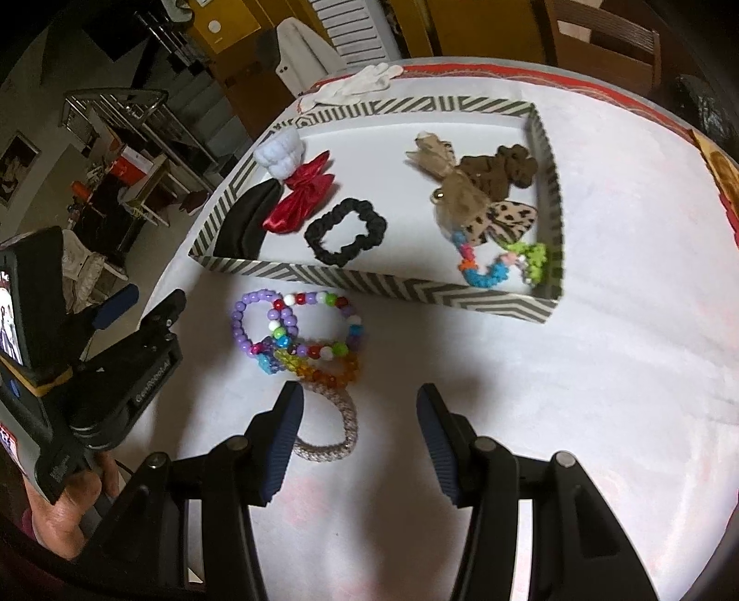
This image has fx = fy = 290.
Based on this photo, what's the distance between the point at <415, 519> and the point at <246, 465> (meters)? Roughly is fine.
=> Approximately 0.13 meters.
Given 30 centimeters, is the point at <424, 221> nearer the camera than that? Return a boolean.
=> true
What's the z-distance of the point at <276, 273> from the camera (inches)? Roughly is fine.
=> Depth: 9 inches.
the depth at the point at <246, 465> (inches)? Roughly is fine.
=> Somewhere near 3 inches.
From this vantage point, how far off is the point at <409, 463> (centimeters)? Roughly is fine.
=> Approximately 15 centimeters.
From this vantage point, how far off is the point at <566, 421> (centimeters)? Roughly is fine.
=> About 13 centimeters from the camera.
